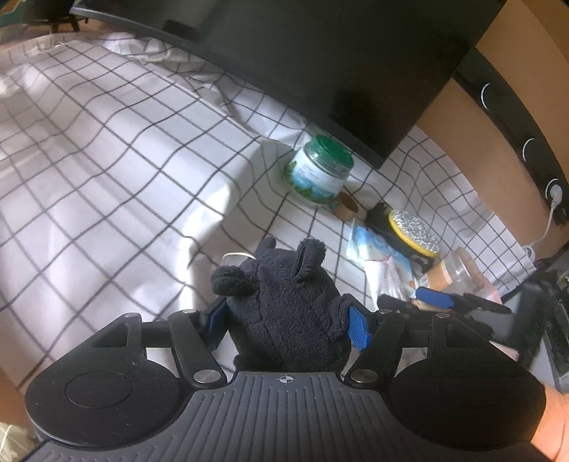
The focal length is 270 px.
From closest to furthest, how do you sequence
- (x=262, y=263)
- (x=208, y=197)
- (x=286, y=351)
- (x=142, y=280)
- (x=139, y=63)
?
1. (x=286, y=351)
2. (x=262, y=263)
3. (x=142, y=280)
4. (x=208, y=197)
5. (x=139, y=63)

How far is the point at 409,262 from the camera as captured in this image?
1.294 feet

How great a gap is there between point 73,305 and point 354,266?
327 mm

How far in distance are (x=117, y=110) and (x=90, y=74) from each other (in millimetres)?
113

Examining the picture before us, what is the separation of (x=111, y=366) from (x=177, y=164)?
239mm

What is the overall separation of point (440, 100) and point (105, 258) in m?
0.570

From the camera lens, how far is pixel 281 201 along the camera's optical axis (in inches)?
14.15

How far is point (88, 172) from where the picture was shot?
8.52 inches

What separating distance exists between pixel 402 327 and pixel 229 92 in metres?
0.482

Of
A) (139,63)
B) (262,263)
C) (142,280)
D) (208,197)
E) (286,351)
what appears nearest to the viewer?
(286,351)

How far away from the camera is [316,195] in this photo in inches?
13.99

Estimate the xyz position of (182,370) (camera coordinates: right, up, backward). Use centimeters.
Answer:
(-2.7, -3.6, -6.1)

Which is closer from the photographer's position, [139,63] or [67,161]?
[67,161]

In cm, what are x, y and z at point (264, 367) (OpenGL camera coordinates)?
(-0.8, -5.6, -10.5)

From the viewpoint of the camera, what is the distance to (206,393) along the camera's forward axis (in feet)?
0.175

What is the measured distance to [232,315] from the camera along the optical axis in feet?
0.384

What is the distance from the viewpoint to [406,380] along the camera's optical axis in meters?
0.056

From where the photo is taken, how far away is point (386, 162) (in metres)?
0.457

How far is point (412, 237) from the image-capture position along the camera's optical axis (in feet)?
1.238

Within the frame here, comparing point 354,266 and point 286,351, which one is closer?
point 286,351

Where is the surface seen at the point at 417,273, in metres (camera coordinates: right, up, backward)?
(0.214, -0.059, -0.385)

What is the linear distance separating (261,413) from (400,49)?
1.340 ft

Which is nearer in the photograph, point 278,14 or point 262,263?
point 262,263
